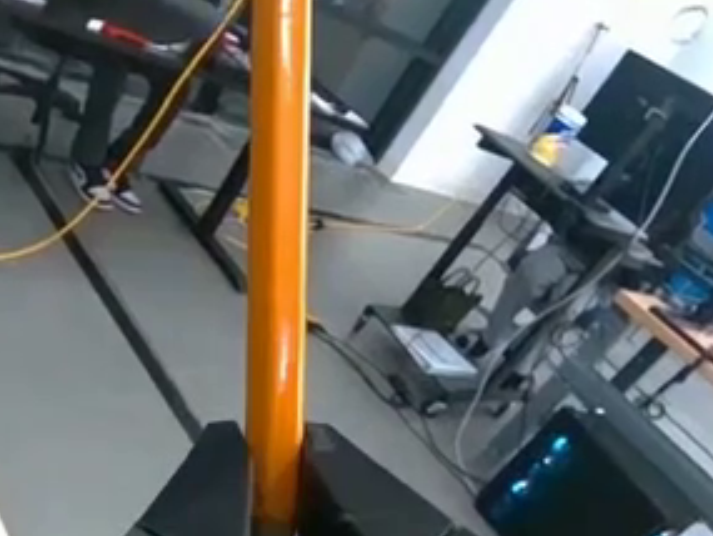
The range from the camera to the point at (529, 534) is 275.7 centimetres.
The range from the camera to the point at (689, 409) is 289.7 centimetres.
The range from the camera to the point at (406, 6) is 500.4 centimetres.
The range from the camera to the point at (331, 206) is 455.1 centimetres.
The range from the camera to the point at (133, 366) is 232.6 centimetres.
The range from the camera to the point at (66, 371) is 211.6 centimetres.
